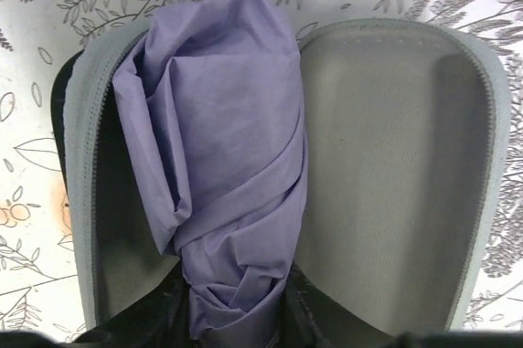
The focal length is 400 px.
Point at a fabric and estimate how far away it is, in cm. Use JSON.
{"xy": [208, 78], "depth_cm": 8.7}
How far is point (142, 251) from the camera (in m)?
0.126
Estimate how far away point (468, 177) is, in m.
0.128
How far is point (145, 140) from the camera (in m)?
0.089
